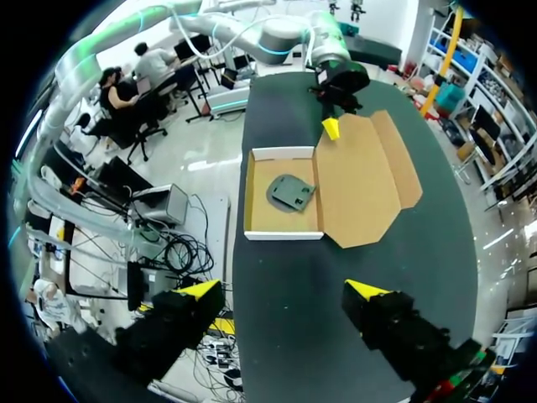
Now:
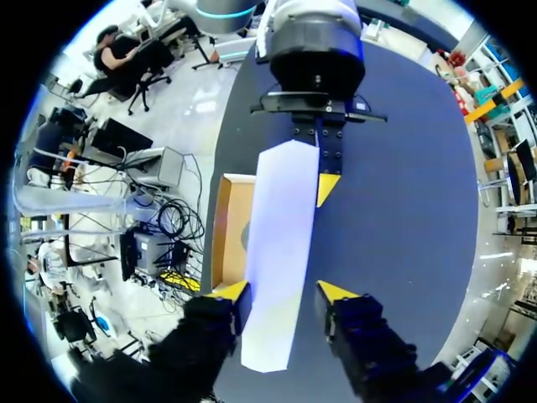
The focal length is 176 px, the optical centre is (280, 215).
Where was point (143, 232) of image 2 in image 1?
[149, 267]
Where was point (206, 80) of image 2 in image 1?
[199, 132]
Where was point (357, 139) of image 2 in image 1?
hidden
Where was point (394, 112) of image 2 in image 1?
[359, 111]
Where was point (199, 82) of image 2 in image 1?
[193, 134]
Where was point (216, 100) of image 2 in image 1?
[212, 148]
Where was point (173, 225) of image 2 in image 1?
[181, 260]
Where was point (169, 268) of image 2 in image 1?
hidden
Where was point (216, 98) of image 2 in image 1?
[211, 146]
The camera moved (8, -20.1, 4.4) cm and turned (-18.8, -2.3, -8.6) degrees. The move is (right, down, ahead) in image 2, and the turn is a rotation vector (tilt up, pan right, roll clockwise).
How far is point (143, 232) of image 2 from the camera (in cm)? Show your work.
Match in image 1: (149, 267)
Lens distortion: too large to triangulate
Depth by eye ≈ 89.0 cm
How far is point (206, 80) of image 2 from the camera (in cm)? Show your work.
Match in image 1: (199, 132)
Lens distortion: too large to triangulate
Depth by eye ≈ 115.6 cm
